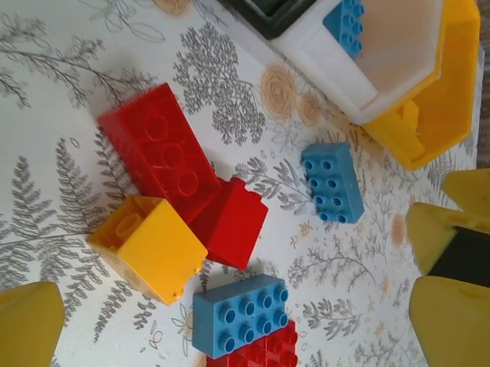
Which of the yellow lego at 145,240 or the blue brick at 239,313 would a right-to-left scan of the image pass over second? the yellow lego
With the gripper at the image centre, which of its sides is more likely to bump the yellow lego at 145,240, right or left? left
